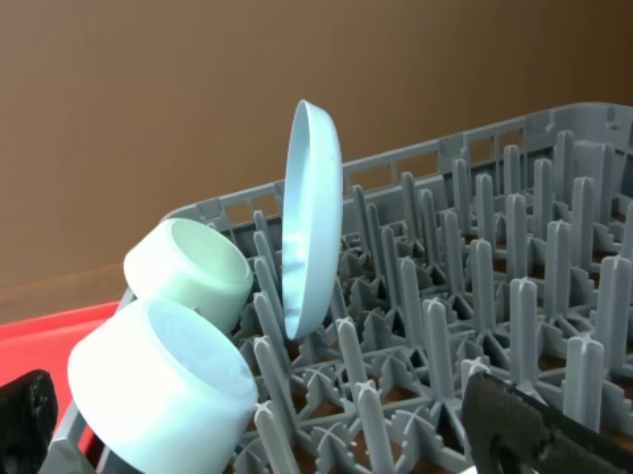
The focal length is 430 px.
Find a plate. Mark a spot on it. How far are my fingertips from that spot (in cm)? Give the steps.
Where the fingertips would meet: at (258, 392), depth ≈ 9.5 cm
Plate: at (309, 217), depth ≈ 26.0 cm
Ahead = object depth − fingertip depth = 26.0 − 9.5 = 16.5 cm
Right of the fingertips ≈ 3.0 cm
Down from the fingertips ≈ -4.6 cm
Distance = √(ahead² + right² + down²) = √(16.5² + 3.0² + (-4.6)²) = 17.4 cm
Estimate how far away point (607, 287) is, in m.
0.249
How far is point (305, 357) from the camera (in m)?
0.352
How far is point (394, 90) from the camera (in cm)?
55.0
